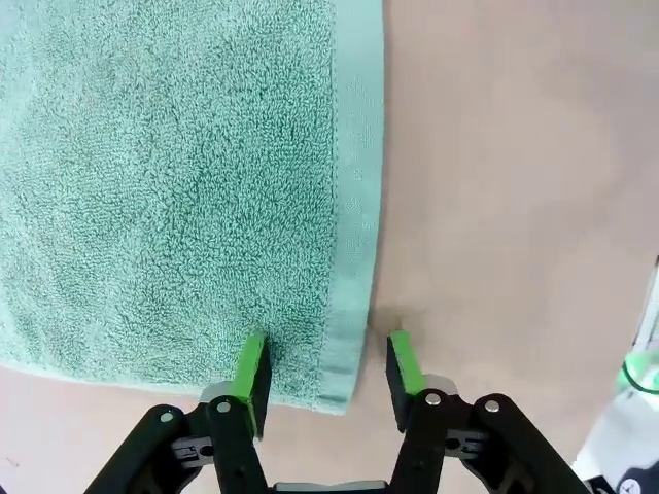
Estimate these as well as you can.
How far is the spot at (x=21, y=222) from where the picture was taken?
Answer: about 14.0 cm
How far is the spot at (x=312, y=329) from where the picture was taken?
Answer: about 15.2 cm
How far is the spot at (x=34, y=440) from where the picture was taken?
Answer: about 20.3 cm
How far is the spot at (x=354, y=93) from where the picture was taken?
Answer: about 12.0 cm
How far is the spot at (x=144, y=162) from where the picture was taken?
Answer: about 13.0 cm
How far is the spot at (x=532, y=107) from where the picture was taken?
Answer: about 11.9 cm
